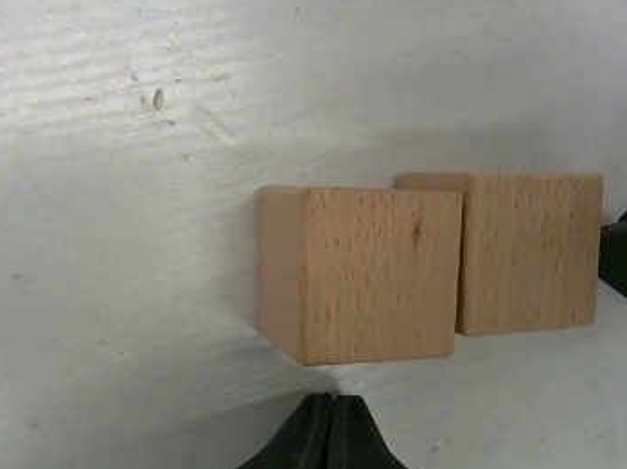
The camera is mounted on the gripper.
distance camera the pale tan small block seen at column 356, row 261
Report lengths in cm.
about 11.7 cm

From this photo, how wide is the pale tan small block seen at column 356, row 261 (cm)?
about 3.8 cm

